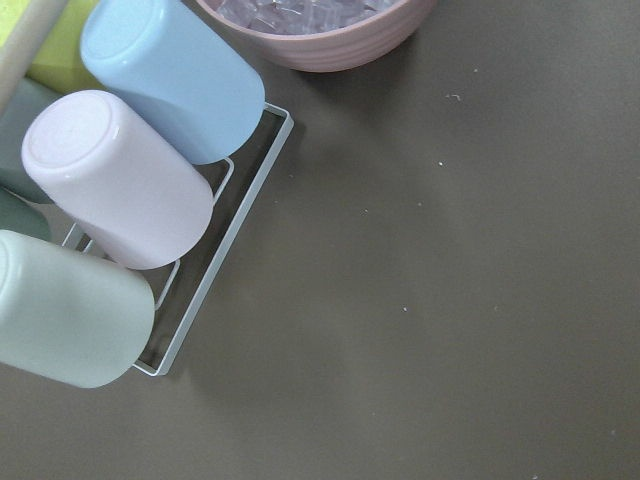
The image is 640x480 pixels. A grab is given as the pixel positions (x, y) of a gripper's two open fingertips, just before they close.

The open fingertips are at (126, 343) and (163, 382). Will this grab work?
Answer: No

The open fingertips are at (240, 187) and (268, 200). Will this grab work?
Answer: Yes

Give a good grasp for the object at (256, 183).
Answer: [[214, 234], [242, 247]]

